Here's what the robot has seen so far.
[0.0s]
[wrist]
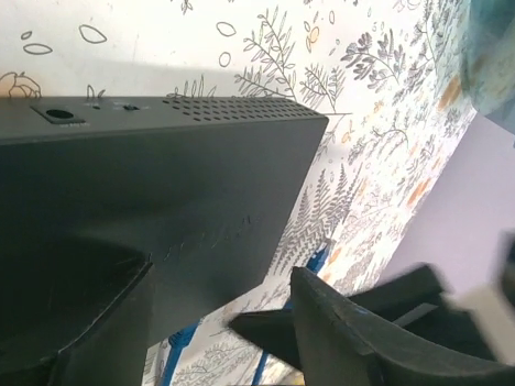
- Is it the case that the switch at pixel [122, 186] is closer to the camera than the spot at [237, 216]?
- yes
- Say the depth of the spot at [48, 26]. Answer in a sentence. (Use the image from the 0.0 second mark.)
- The distance between the lens and the spot at [48, 26] is 10.7cm.
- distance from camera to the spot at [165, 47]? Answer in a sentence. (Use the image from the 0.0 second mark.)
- The range from the camera to the spot at [165, 47] is 14.0cm.
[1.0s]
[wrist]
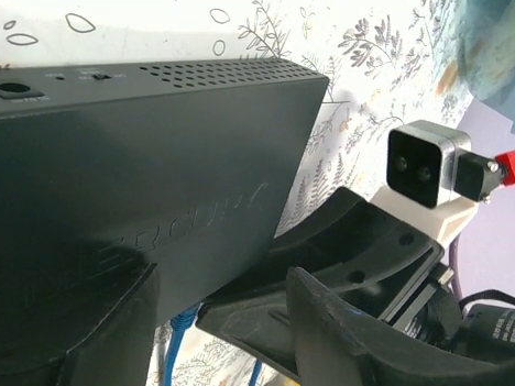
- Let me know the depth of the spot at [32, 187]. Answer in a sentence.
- The depth of the spot at [32, 187] is 9.2cm.
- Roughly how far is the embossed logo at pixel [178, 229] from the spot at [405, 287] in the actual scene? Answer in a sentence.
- distance from the embossed logo at pixel [178, 229] to the spot at [405, 287] is roughly 13.2cm
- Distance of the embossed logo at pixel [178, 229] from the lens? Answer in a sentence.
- Seen from the camera, the embossed logo at pixel [178, 229] lies at a depth of 14.9cm.
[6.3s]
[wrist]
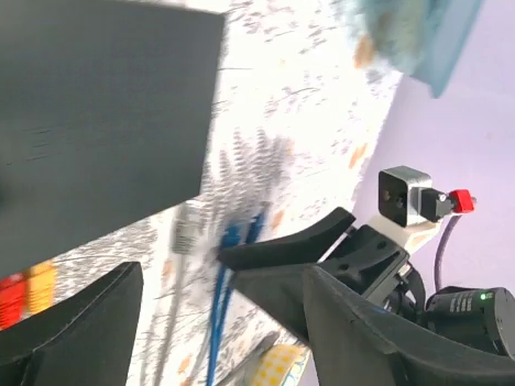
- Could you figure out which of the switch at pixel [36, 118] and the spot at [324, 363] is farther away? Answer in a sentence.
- Of the pair the switch at pixel [36, 118] and the spot at [324, 363], the one farther out is the switch at pixel [36, 118].
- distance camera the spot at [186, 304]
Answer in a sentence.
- The spot at [186, 304] appears at a camera distance of 34.2cm.
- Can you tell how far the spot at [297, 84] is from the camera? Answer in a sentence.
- The picture puts the spot at [297, 84] at a depth of 38.4cm.
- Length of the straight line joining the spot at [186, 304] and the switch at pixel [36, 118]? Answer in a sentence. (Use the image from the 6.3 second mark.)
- Between the spot at [186, 304] and the switch at pixel [36, 118], the distance is 23.0cm.
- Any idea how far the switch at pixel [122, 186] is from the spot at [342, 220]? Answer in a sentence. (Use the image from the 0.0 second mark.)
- The estimated distance from the spot at [342, 220] to the switch at pixel [122, 186] is 30.6cm.
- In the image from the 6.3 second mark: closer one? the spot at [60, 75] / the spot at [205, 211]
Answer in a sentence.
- Of the spot at [205, 211] and the spot at [60, 75], the one nearer the lens is the spot at [60, 75].
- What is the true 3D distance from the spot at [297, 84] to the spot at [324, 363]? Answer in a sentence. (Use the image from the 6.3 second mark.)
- In the real scene, the spot at [297, 84] and the spot at [324, 363] are separated by 30.0cm, point to point.
